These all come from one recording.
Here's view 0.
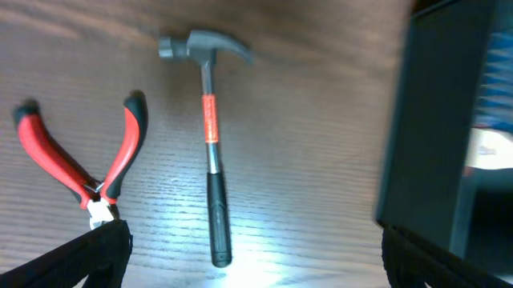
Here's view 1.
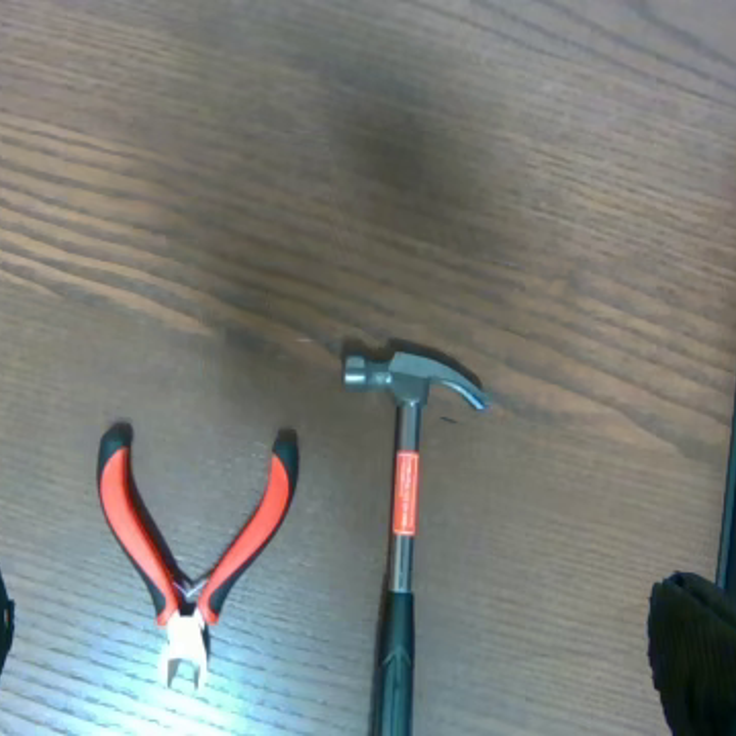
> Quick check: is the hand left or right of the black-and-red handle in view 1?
Right
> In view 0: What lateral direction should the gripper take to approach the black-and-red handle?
Left
